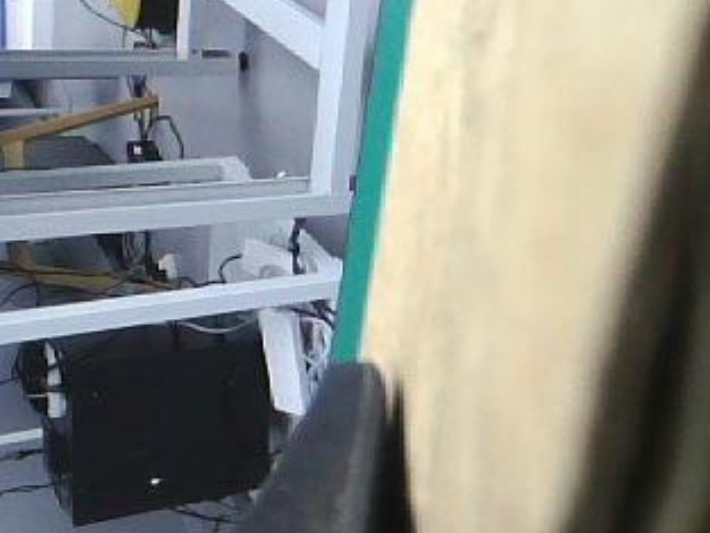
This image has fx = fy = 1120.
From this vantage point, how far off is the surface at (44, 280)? 342.1 centimeters
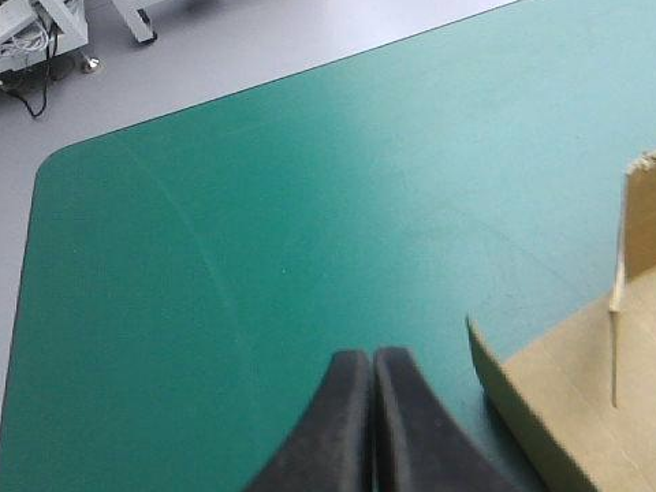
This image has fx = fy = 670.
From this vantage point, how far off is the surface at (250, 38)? 217.4 centimeters
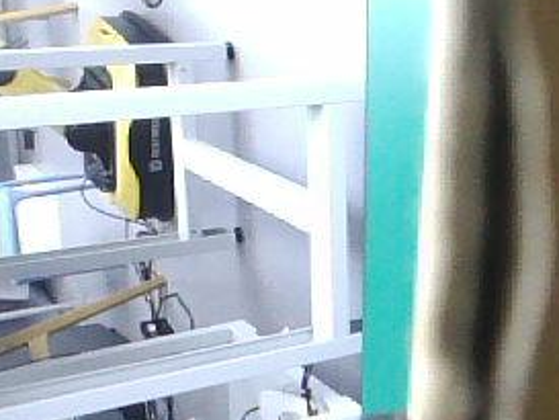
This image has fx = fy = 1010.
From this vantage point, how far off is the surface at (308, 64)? 272.1 centimeters
